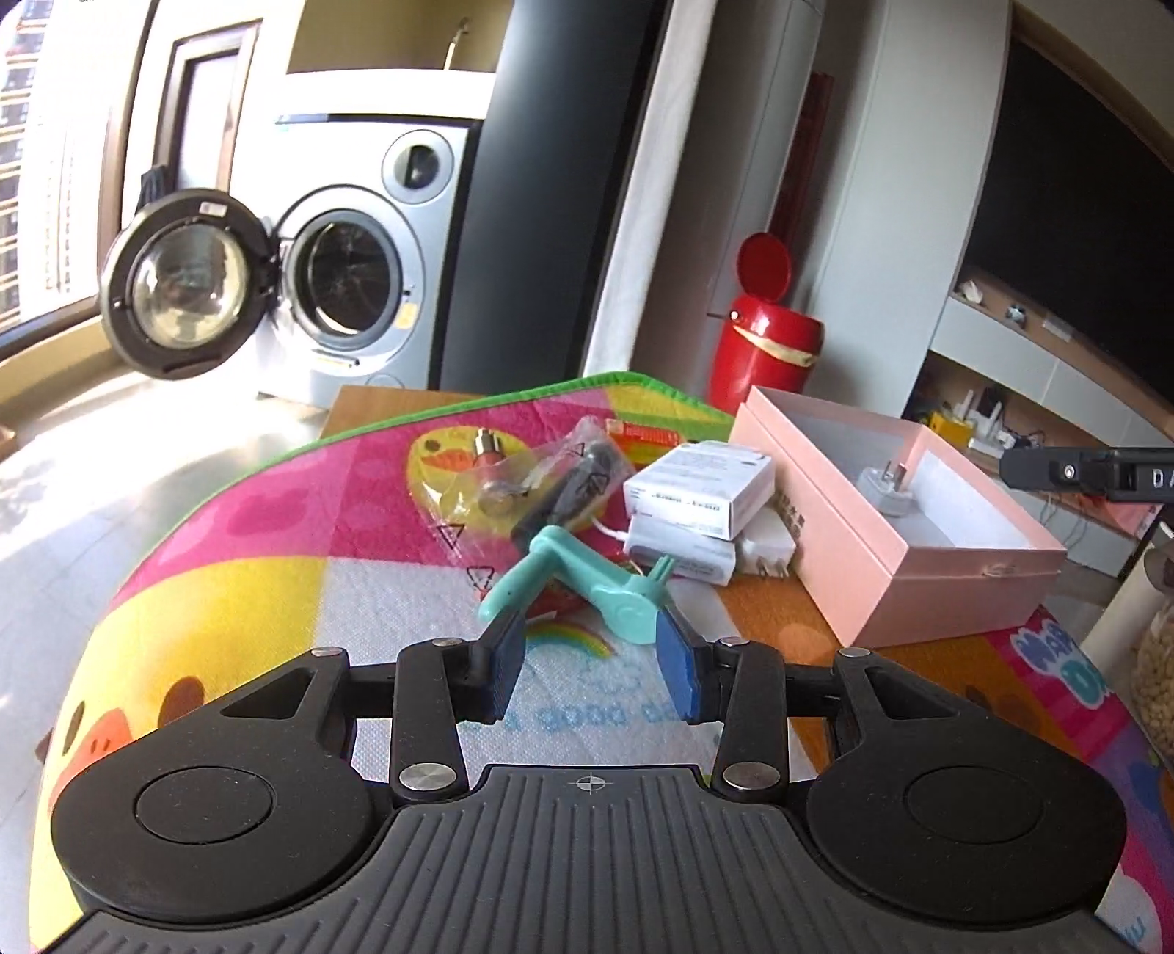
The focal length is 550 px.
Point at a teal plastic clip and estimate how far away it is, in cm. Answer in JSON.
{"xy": [629, 601], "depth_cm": 22.6}
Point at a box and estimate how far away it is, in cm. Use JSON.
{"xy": [968, 564], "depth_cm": 24.8}
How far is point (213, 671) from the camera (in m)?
0.16
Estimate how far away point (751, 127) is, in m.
1.17
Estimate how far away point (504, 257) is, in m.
1.19
